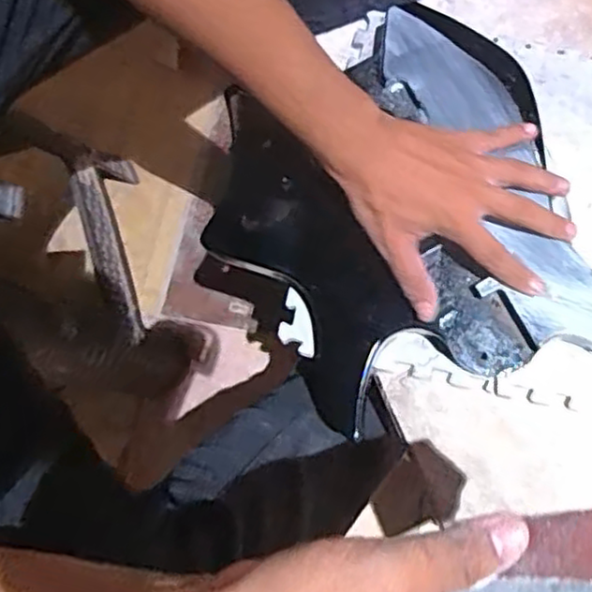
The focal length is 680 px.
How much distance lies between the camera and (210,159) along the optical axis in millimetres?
1055

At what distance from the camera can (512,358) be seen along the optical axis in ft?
1.612

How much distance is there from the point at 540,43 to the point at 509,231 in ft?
0.645

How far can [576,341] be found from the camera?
1.652 ft

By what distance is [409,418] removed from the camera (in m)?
0.532

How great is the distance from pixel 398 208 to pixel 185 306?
605 mm

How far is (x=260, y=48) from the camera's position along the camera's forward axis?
1.284ft

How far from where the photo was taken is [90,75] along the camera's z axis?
1080 millimetres

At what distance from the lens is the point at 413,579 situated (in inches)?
9.67

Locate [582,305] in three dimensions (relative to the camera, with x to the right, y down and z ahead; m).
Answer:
(0.211, 0.007, 0.470)

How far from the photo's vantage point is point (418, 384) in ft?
1.749

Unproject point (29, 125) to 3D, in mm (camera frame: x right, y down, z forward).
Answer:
(-307, -211, 884)

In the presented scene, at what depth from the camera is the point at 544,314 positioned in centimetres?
47.4

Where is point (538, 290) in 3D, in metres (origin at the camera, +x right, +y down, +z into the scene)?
(0.178, -0.004, 0.473)
